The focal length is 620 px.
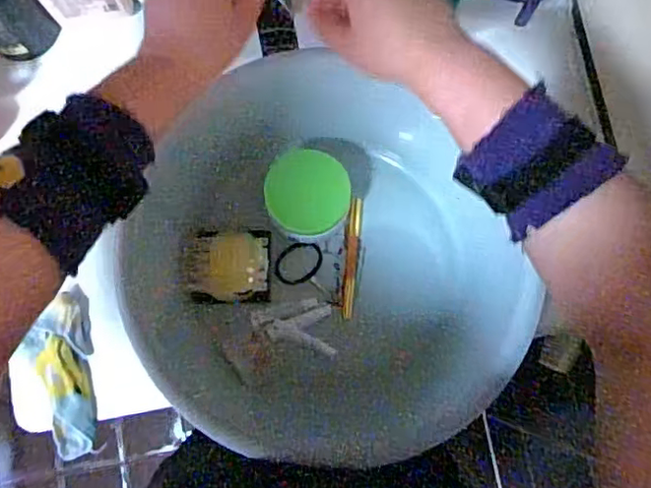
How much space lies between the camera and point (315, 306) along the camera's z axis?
0.683m

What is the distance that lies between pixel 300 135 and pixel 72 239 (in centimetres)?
37.0

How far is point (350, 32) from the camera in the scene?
0.434 meters

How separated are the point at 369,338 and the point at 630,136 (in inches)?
14.13

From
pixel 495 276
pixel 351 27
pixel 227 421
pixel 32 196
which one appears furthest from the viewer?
pixel 495 276

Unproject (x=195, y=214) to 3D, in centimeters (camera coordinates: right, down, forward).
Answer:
(-14.3, -3.2, 67.6)

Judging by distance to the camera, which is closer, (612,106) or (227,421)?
(227,421)

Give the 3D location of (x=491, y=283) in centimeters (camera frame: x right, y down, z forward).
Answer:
(17.6, 4.2, 65.2)

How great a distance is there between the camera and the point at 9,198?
348 millimetres

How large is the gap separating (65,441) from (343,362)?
1.019 ft

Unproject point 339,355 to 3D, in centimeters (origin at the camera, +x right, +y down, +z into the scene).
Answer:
(1.5, 12.0, 66.0)

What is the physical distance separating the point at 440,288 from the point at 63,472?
451mm

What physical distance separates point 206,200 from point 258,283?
0.358 ft

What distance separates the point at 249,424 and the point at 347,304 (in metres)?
0.176

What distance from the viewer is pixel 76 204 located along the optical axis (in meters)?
0.387

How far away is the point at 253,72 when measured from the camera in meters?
0.683

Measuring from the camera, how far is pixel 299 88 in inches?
27.48

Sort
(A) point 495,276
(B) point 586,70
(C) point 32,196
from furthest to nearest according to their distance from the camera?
(B) point 586,70 → (A) point 495,276 → (C) point 32,196

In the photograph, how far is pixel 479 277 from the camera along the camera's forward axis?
668mm

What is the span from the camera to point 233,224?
2.259ft

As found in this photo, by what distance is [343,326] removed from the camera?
67.7 cm

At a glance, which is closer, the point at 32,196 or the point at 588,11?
the point at 32,196

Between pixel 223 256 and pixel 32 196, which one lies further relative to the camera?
pixel 223 256
